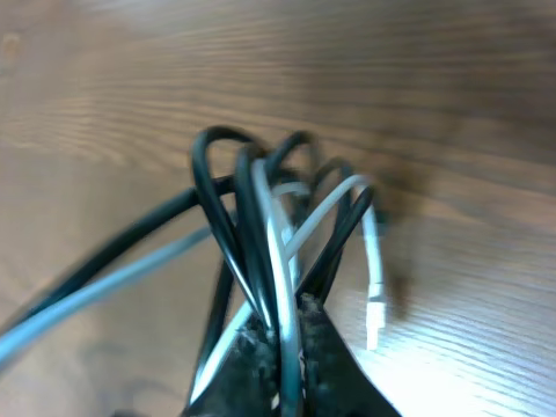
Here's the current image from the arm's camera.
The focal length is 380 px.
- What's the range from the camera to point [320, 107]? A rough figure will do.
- 259 mm
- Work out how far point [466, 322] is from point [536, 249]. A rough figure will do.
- 49 mm
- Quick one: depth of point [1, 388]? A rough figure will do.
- 555 mm
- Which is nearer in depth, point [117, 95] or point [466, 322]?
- Point [466, 322]
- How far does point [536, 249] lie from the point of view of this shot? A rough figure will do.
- 175 mm
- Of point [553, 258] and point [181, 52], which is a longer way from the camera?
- Point [181, 52]
